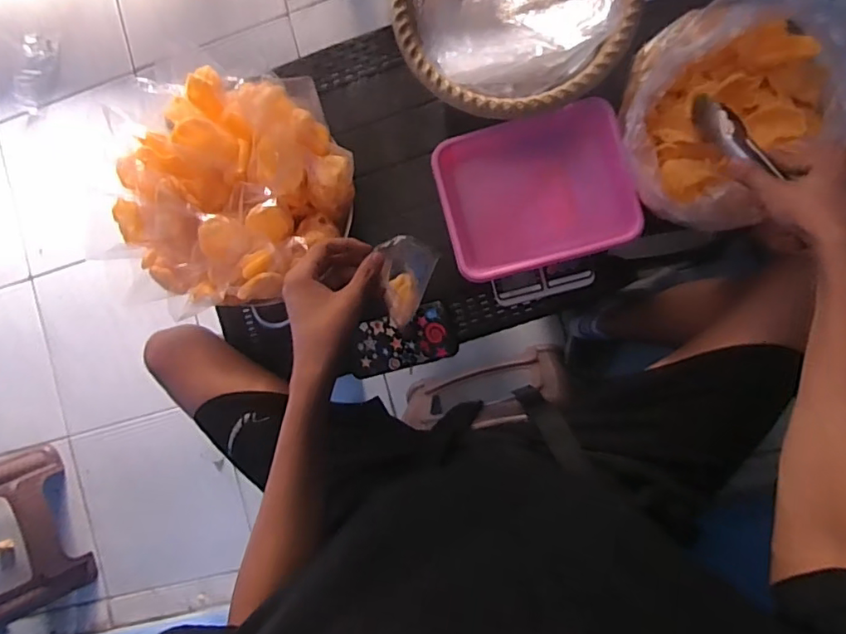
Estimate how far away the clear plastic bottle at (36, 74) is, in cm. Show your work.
Edge pixels: (45, 35), (28, 112)
Actual size ≈ 19.9 cm
Apparent size = √((45 − 28)² + (112 − 35)²) = 79 px
Focal length ≈ 540 px
Distance from the camera = focal length × actual size ÷ apparent size = 540 × 19.9 ÷ 79 = 136.0 cm
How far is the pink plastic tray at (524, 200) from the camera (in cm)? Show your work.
Edge pixels: (444, 218), (627, 164)
Actual size ≈ 23.8 cm
Apparent size = √((627 − 444)² + (218 − 164)²) = 191 px
Distance from the camera = focal length × actual size ÷ apparent size = 540 × 23.8 ÷ 191 = 67.3 cm
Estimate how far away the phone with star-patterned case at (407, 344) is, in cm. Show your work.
Edge pixels: (350, 354), (453, 326)
Actual size ≈ 14.7 cm
Apparent size = √((453 − 350)² + (354 − 326)²) = 107 px
Distance from the camera = focal length × actual size ÷ apparent size = 540 × 14.7 ÷ 107 = 74.2 cm
